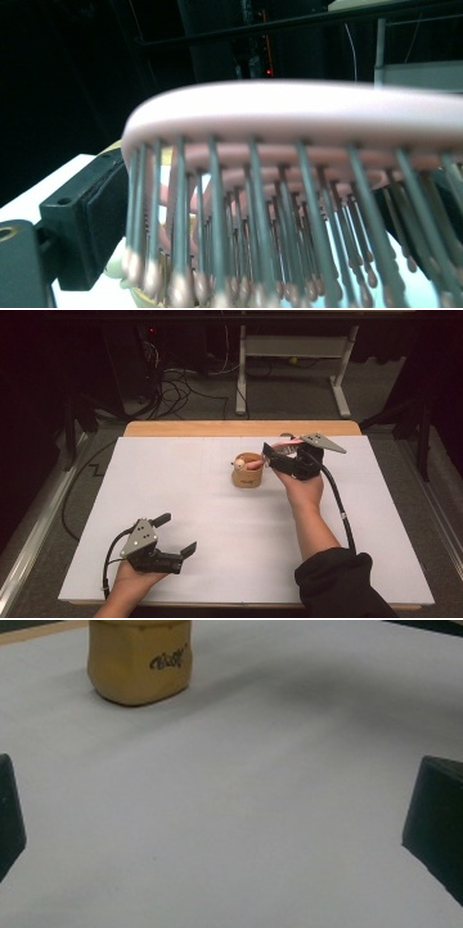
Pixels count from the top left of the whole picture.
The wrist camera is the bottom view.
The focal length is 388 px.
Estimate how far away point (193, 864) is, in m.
0.18
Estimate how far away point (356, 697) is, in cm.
33.5
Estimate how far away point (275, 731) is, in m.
0.28
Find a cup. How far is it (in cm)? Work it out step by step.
Position in the image: (139, 654)
Opposite edges: (89, 643), (191, 643)
Span in the image = 191 - 89 = 102 px
Physical span ~ 7.6 cm
Depth = focal length * physical span / span in the image = 388 * 7.6 / 102 = 28.9 cm
